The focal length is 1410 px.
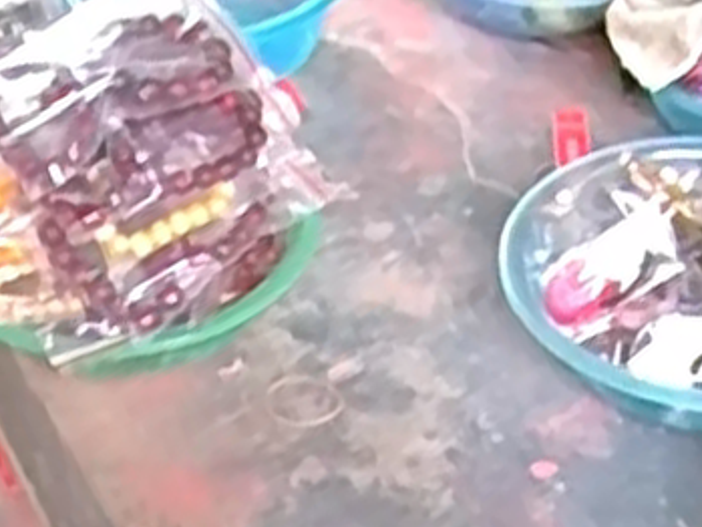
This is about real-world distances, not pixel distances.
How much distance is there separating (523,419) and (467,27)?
1.403 feet

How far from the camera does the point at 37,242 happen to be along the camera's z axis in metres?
0.808

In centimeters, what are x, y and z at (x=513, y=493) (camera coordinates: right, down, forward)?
(9.1, 12.8, 79.1)

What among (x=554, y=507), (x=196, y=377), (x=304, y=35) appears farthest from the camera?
(x=304, y=35)

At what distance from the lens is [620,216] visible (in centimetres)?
85.4

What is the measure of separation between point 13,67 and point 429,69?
1.287 feet

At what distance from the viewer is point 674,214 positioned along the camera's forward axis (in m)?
0.836

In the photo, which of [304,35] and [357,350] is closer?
[357,350]

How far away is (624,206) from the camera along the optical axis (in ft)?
2.781

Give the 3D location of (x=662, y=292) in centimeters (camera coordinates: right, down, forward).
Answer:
(17.5, 1.6, 80.2)

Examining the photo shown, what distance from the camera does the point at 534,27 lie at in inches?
44.02

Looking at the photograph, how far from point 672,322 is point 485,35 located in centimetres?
42.2

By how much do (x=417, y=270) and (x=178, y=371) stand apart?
0.582 feet

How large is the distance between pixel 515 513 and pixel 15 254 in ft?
1.061

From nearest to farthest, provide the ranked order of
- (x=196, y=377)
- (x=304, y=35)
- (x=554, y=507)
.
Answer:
1. (x=554, y=507)
2. (x=196, y=377)
3. (x=304, y=35)

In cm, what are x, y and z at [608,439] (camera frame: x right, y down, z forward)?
(14.9, 10.2, 82.7)

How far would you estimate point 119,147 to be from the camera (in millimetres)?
779

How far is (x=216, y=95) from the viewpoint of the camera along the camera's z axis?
80.8 cm

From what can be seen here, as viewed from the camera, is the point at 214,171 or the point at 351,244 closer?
the point at 214,171

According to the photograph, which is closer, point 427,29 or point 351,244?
point 351,244

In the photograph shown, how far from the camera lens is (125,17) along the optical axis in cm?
83.1

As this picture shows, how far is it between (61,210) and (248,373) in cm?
15.9

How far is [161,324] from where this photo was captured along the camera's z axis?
2.601 ft
